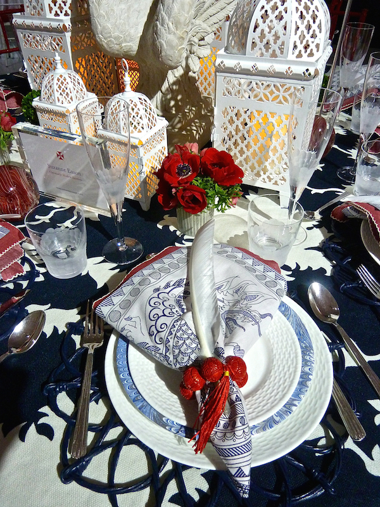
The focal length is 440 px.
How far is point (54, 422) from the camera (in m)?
0.495
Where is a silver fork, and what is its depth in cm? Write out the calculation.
Pixel: (84, 399)
Edge pixels: (76, 457), (88, 301)
Span in the image = sqrt((88 - 76)**2 + (457 - 301)**2) = 156 px
Physical span ~ 18.1 cm
Depth = focal length * physical span / span in the image = 440 * 18.1 / 156 = 51.1 cm
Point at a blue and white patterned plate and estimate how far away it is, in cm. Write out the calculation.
Pixel: (177, 378)
Edge pixels: (127, 395), (311, 371)
Span in the image = sqrt((311 - 127)**2 + (395 - 371)**2) = 186 px
Physical span ~ 19.6 cm
Depth = focal length * physical span / span in the image = 440 * 19.6 / 186 = 46.4 cm
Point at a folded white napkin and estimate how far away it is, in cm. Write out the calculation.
Pixel: (177, 336)
Edge pixels: (169, 247), (247, 494)
Span in the image = sqrt((247 - 169)**2 + (494 - 247)**2) = 259 px
Physical span ~ 29.3 cm
Depth = focal length * physical span / span in the image = 440 * 29.3 / 259 = 49.8 cm
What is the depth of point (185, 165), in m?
0.708
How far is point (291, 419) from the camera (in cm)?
44.3
